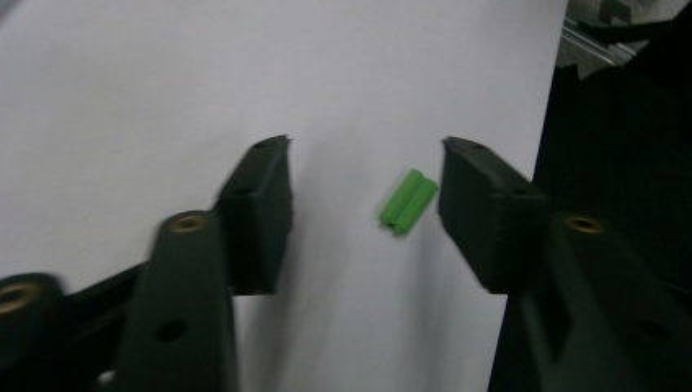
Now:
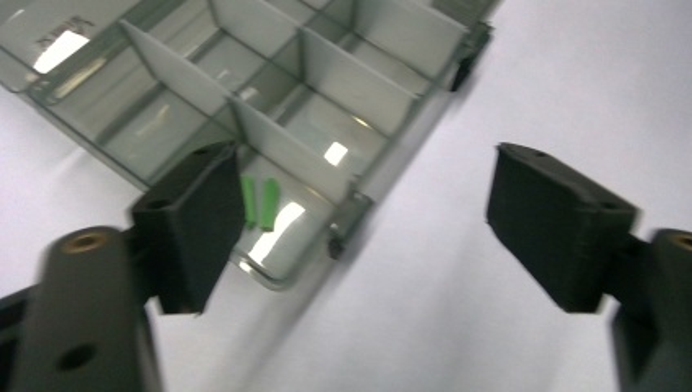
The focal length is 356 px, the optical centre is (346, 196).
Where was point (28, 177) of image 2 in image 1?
out of view
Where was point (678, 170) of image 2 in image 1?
[403, 17]
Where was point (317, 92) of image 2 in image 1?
out of view
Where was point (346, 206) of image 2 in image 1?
out of view
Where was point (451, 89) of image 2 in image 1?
out of view
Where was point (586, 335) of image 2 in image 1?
hidden
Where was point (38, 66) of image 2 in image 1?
out of view
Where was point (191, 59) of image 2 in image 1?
out of view
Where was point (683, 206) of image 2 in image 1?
[406, 59]
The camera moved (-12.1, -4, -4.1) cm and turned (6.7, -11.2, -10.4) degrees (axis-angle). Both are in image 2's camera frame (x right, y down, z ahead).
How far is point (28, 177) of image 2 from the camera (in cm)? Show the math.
Same point in image 1: out of view, so can't triangulate
Estimated depth ≈ 16.9 cm
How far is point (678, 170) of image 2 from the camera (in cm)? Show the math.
Same point in image 1: (403, 17)
Lens distortion: small
Without the rotation = (403, 17) rotated by (-6.7, 11.2, 10.4) degrees = (501, 77)
Shift in x = 501 − 678 = -177 px
Pixels from centre = 501 − 346 = 155 px
Depth = (focal length × move right − pixels from centre × move ahead) / shift = (356 × (-12.1) − 155 × (-4.1)) / (-177) = (-4307.6 − (-635.5)) / (-177) = -3672.1 / (-177) = 20.7 cm
